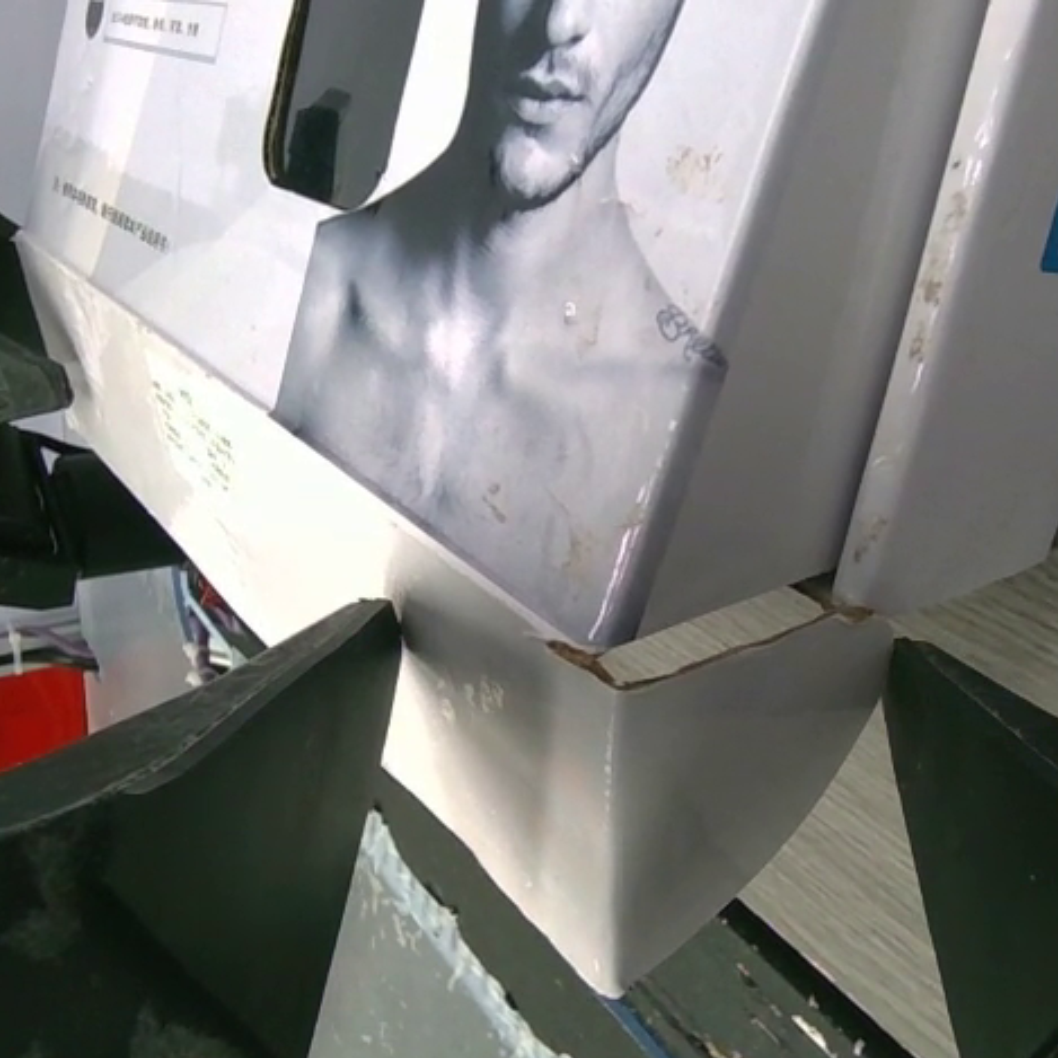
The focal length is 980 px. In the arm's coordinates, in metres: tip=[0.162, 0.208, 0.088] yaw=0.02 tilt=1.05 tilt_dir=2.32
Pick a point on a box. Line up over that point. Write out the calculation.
Box: at (517, 231)
Going straight down, the gripper lands at: (626, 655)
Error right in the picture: about 0.000 m
Error up in the picture: about 0.060 m
Picture right, in the arm's axes = (cos(yaw), sin(yaw)) = (cos(0.02), sin(0.02)) = (1.000, 0.020)
Picture up, in the arm's axes = (-sin(yaw), cos(yaw)) = (-0.020, 1.000)
Move = error right * picture right + error up * picture up = 0.000 * (1.000, 0.020) + 0.060 * (-0.020, 1.000) = (-0.001, 0.060) m
Goal = tip + move = (0.162, 0.208) + (-0.001, 0.060) = (0.161, 0.268) m
Distance to move = sqrt((-0.001)^2 + 0.060^2) = 0.060 m
Lined up already (within 0.02 m)? 0.060 >= 0.02, so no
